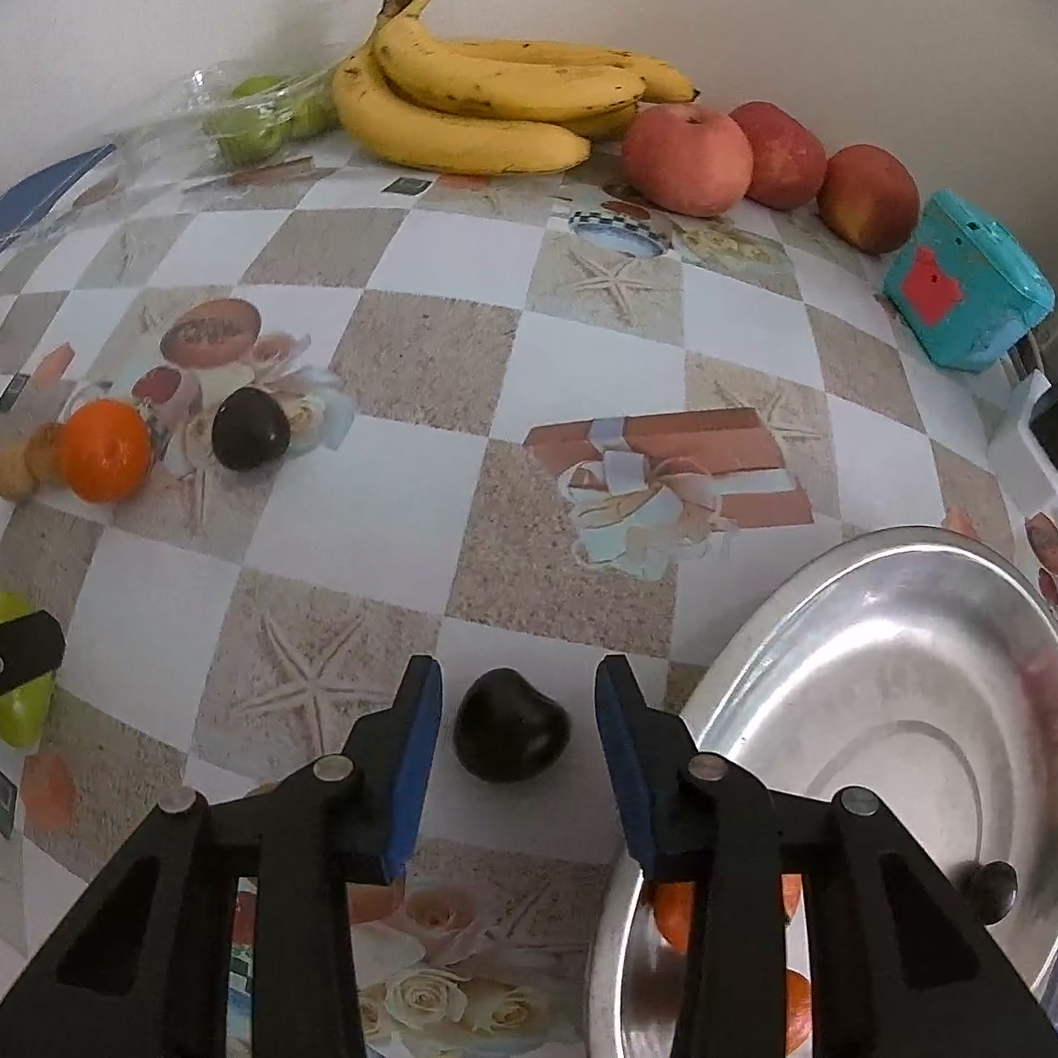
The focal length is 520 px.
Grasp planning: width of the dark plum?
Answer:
~2.7 cm
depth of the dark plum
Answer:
~11.8 cm
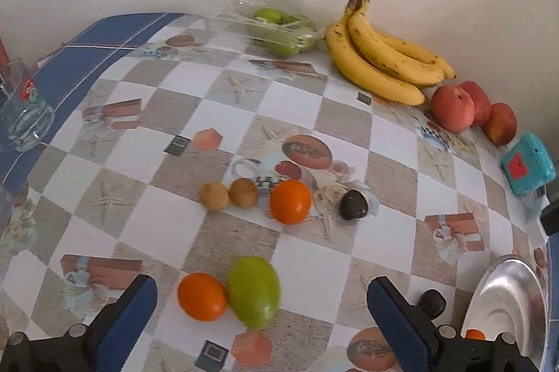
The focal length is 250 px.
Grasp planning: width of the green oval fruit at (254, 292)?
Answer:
~3.6 cm
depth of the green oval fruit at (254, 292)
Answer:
~16.3 cm
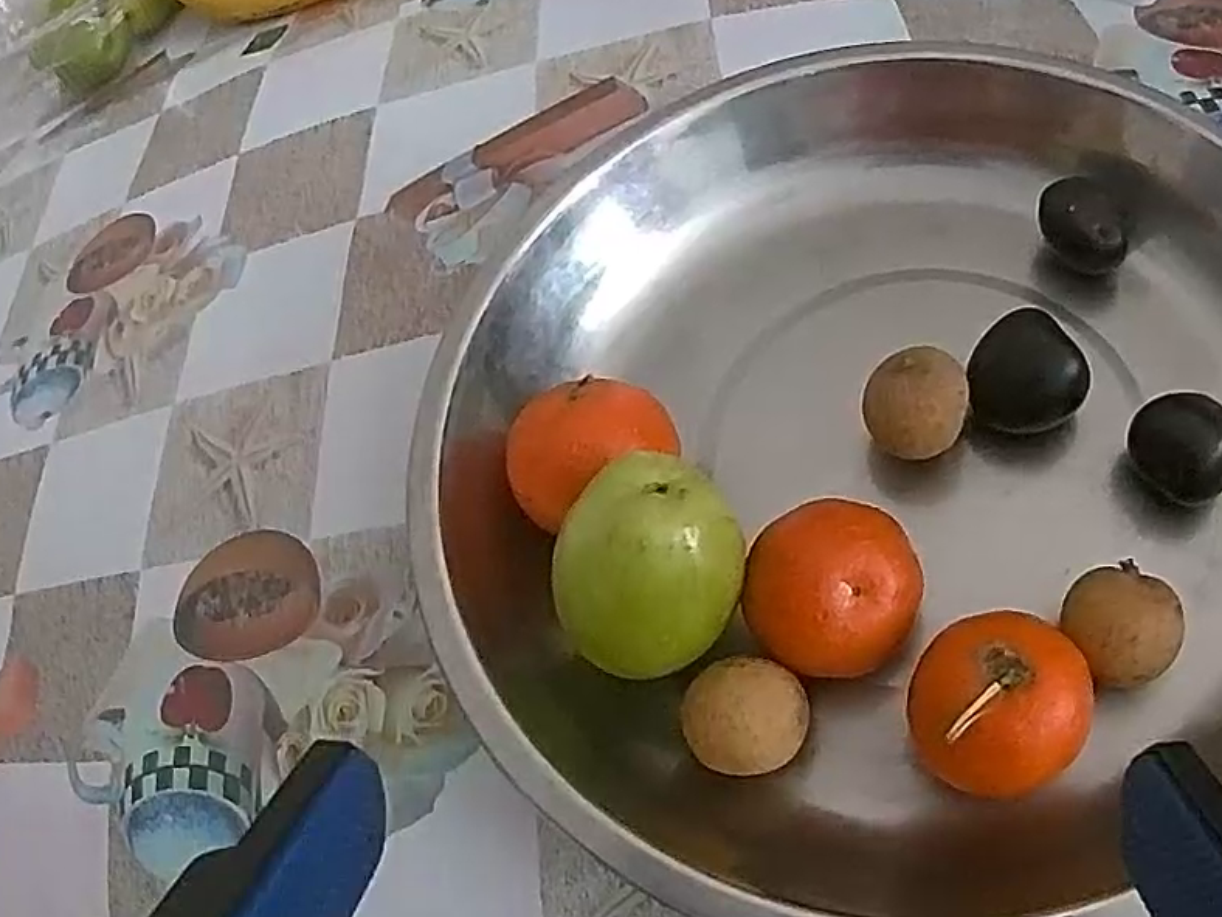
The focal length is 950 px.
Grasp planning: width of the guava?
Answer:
~3.6 cm
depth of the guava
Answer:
~17.5 cm
